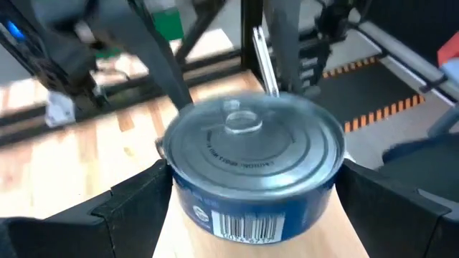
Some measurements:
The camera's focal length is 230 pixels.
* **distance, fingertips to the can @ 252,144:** 1.7 centimetres.
